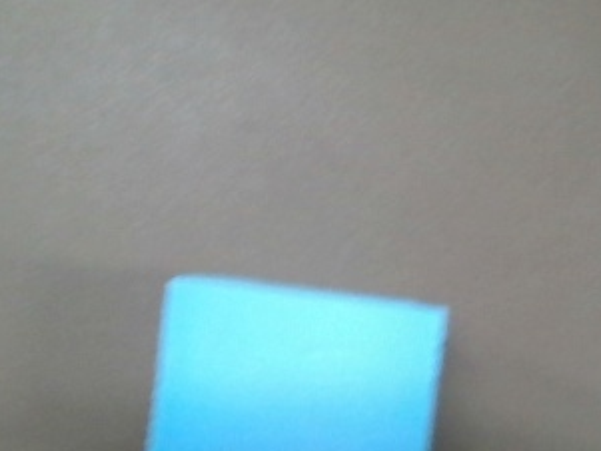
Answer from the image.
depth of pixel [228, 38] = 8.9in
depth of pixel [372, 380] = 6.3in
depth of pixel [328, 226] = 8.8in
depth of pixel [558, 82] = 8.9in
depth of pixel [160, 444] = 6.3in
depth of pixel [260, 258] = 8.7in
